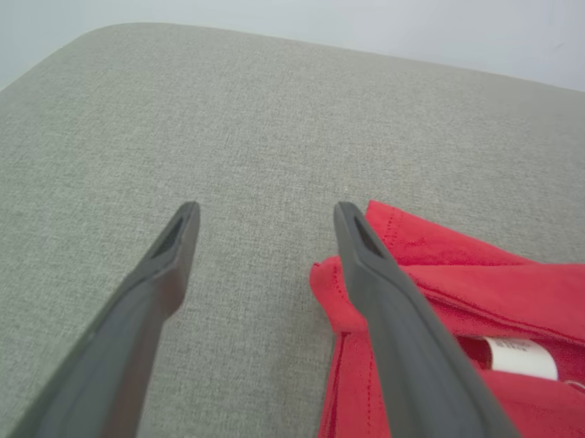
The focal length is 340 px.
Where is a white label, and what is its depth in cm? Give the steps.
Location: (522, 356)
Endpoints: (518, 373), (524, 339)
Size in pixels = sqrt((524 - 518)^2 + (373 - 339)^2) = 35 px
True size: about 1.3 cm
Distance from the camera = focal length * true size / size in pixels = 340 * 1.3 / 35 = 12.6 cm
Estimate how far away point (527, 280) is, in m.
0.15
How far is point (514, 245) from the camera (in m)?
0.18
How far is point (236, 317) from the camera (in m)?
0.15
